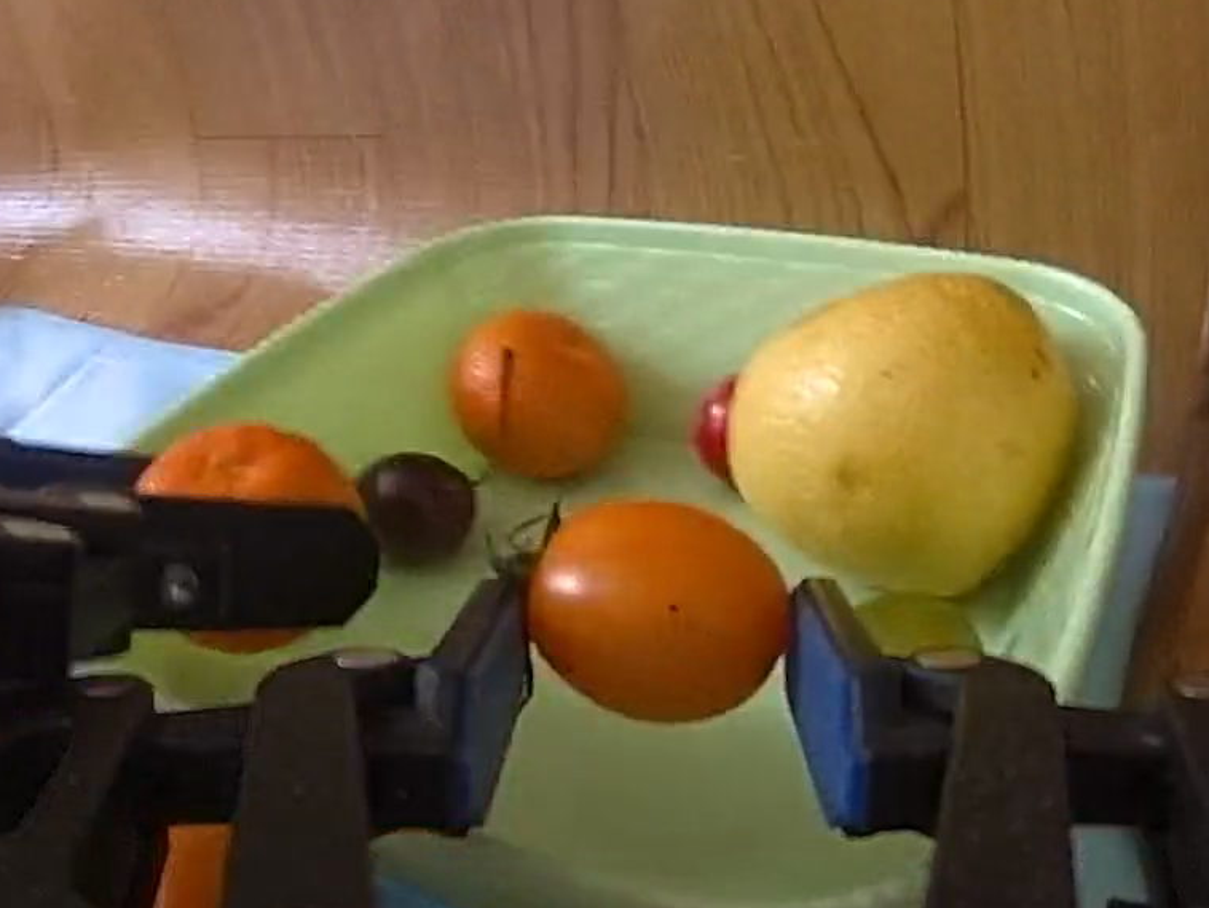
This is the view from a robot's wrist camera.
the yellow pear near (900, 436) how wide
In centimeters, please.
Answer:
6.1
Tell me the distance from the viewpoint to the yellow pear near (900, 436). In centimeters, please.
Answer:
19.9
